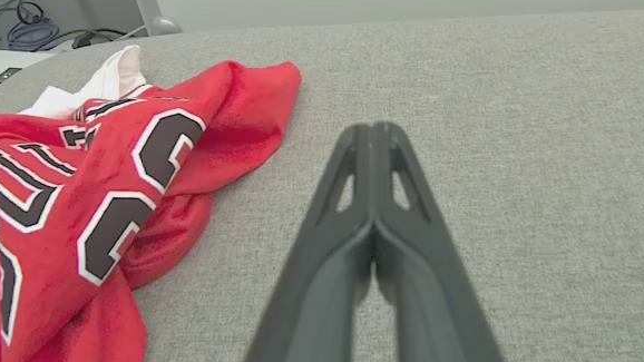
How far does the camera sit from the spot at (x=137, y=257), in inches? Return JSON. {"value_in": 10.6}
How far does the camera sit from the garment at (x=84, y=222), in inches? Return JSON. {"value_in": 9.0}
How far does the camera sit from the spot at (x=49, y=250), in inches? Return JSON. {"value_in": 8.7}
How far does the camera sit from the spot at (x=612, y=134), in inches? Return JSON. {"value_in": 11.9}
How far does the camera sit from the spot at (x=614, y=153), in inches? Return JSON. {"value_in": 11.5}
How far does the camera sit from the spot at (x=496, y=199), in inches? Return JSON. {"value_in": 11.1}
